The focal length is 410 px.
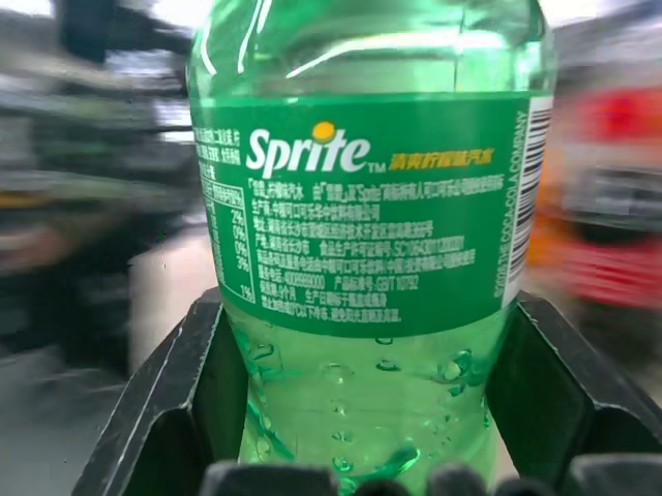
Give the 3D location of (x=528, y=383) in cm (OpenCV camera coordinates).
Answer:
(3.4, 2.3, 6.9)

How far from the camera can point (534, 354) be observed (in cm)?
6.7

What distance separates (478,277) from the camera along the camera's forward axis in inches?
2.37

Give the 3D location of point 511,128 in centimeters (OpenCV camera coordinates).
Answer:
(2.5, -1.6, 5.5)

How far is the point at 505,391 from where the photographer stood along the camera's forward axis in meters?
0.07

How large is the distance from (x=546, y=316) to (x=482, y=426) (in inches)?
1.01

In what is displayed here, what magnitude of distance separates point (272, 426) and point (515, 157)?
0.06 meters

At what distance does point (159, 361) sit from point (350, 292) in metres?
0.03

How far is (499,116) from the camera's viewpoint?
5.4 cm

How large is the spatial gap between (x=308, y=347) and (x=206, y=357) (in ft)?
0.05

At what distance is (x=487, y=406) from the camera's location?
0.258ft

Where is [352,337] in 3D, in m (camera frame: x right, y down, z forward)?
(0.004, 0.013, 0.060)

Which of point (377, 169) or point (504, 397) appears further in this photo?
point (504, 397)

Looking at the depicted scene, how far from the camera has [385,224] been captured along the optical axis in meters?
0.05

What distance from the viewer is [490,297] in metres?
0.06

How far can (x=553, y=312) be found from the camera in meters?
0.07

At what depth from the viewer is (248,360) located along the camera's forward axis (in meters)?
0.07

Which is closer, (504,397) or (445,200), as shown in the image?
(445,200)
